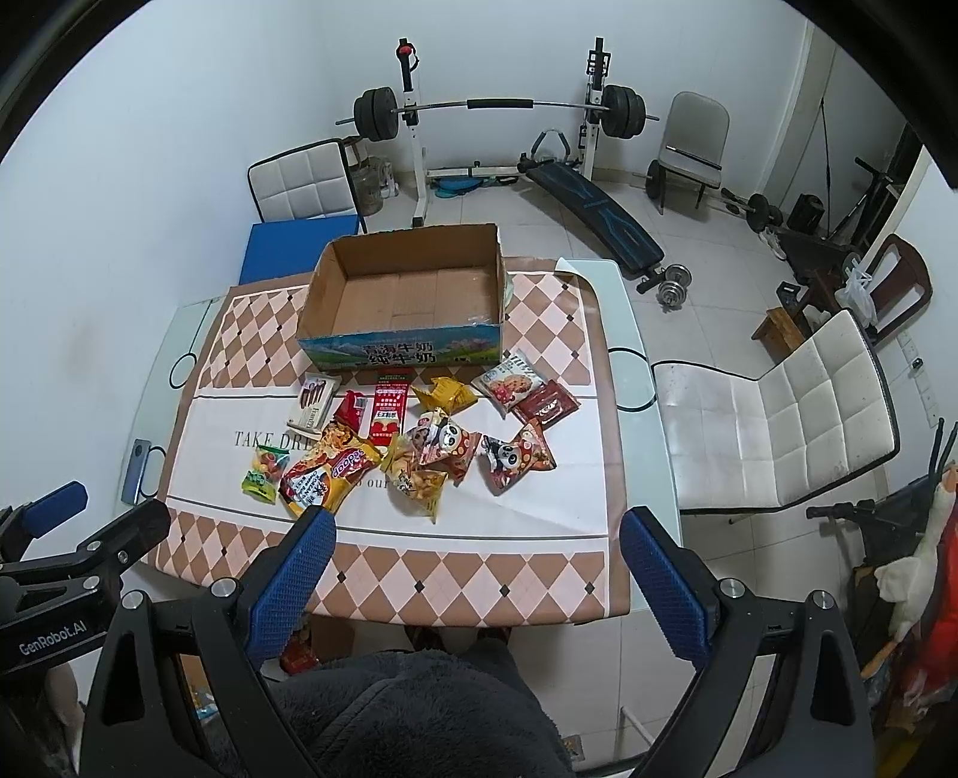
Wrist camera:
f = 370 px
If an object sitting exactly at the photo's centre swapped places with the large yellow-red noodle bag at <330, 470>, which way would the large yellow-red noodle bag at <330, 470> move, right or left?
[a] right
[b] left
[a] right
Does the left half of the photo contain less or more of the green candy bag at <264, 470> than the right half?
[a] less
[b] more
[b] more
If this photo were rotated 180 degrees, would the white biscuit-stick pack at <315, 401> end up to the left or right of the cookie pack at <509, 380>?
[a] right
[b] left
[a] right
If the cookie pack at <509, 380> were set centered on the open cardboard box at <408, 350>, would some of the open cardboard box at <408, 350> still show around it when seen from above?
[a] yes
[b] no
[a] yes
A person stands in front of the camera, facing it. Which of their hands, right or left, is farther from the green candy bag at <264, 470>?
[a] left
[b] right
[a] left
